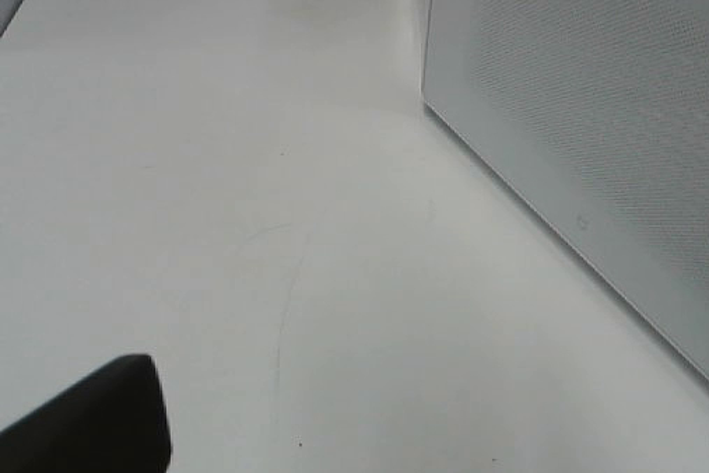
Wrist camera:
(1) Ignoring left-right and up-down, how far ahead of the fingers along the approach axis is the white microwave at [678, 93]?
[a] 12.2cm
[b] 23.2cm
Solution: [b]
(2) How far left or right of the fingertips is the white microwave?
[a] right: 11.5cm
[b] left: 11.5cm
Solution: [a]
(3) Up-down offset from the TCP line to the white microwave, per the wrist camera?
Solution: Up: 1.9cm
